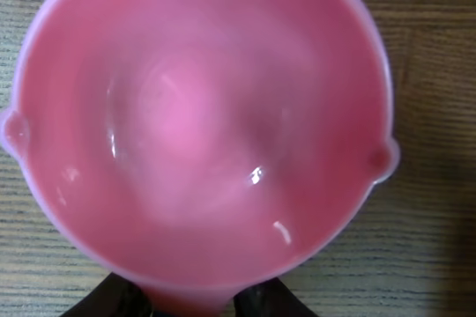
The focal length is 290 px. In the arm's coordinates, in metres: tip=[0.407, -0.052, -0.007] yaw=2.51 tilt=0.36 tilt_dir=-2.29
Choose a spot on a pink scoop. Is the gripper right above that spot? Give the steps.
Pink scoop: pixel (194, 128)
Where the gripper would land: (195, 260)
Offset right in the image ≈ -0.001 m
Offset up in the image ≈ 0.044 m
Image right, in the arm's axes = (cos(yaw), sin(yaw)) = (cos(2.51), sin(2.51)) = (-0.807, 0.590)
Image up, in the arm's axes = (-sin(yaw), cos(yaw)) = (-0.590, -0.807)
Move = offset right · image right + offset up · image up = -0.001 · (-0.807, 0.590) + 0.044 · (-0.590, -0.807) = (-0.025, -0.036) m
New position = tip + move = (0.407, -0.052) + (-0.025, -0.036) = (0.382, -0.088) m
Length of the move = √((-0.025)² + (-0.036)²) = 0.044 m
Lined up (within 0.02 m)? 0.044 ≥ 0.02, so no
